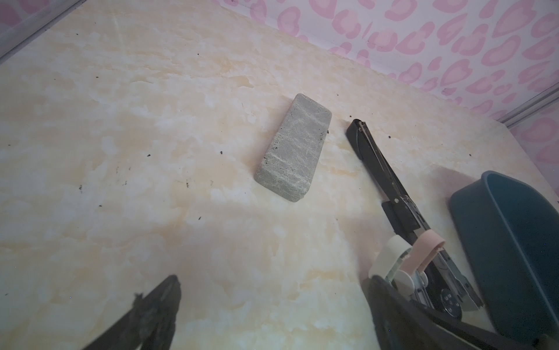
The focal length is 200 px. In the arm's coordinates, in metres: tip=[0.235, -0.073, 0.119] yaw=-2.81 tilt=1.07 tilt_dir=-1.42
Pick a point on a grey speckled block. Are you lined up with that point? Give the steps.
Grey speckled block: pixel (284, 174)
Where the gripper would land, going straight down: (232, 298)
Gap right in the picture ≈ 0.042 m
Gap up in the picture ≈ 0.116 m
Picture right, in the arm's axes = (cos(yaw), sin(yaw)) = (cos(-2.81), sin(-2.81)) = (-0.946, -0.326)
Picture up, in the arm's axes = (-sin(yaw), cos(yaw)) = (0.326, -0.946)
Move = gap right · picture right + gap up · picture up = 0.042 · (-0.946, -0.326) + 0.116 · (0.326, -0.946) = (-0.002, -0.123) m
New position = tip + move = (0.235, -0.073) + (-0.002, -0.123) = (0.233, -0.196) m
Length of the move = √((-0.002)² + (-0.123)²) = 0.123 m
Lined up (within 0.02 m)? 0.123 ≥ 0.02, so no
